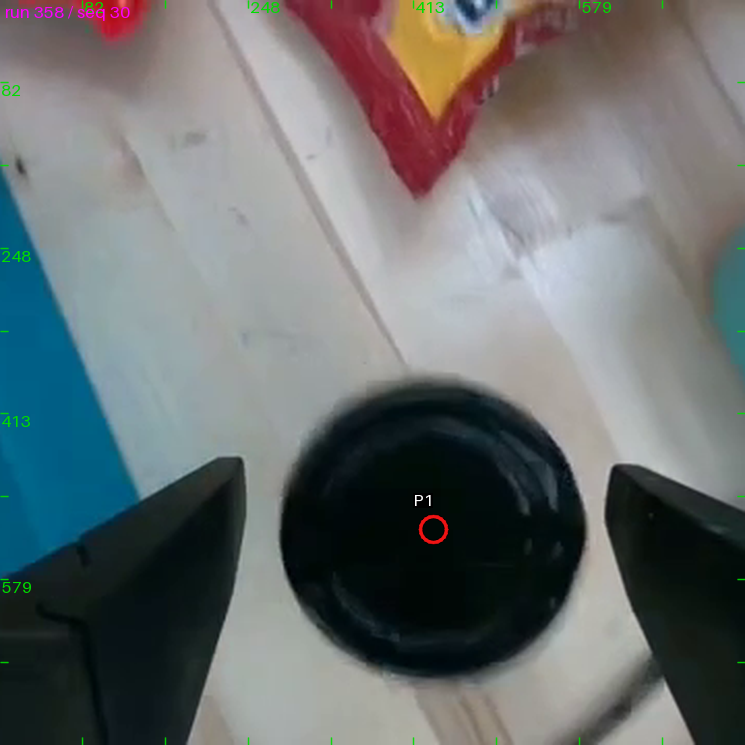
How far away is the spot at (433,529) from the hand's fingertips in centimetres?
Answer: 1.3
